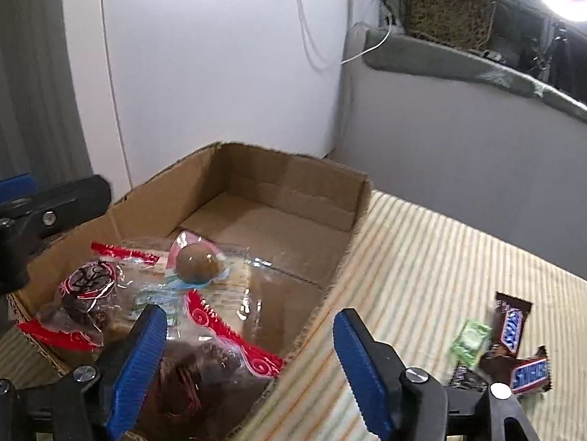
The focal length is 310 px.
- Does moving the brown ball-shaped sweet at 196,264 a short way to the right in the image take it farther from the green packet at 469,344?
- No.
- Which side of centre would the brown ball-shaped sweet appear on in a copy of this photo wrongly mirrored left-to-right twice, right or left?
- Left.
- If you slide a card upward over the picture from the bottom, which of the brown ball-shaped sweet or the green packet at 469,344 disappears later?
- The brown ball-shaped sweet.
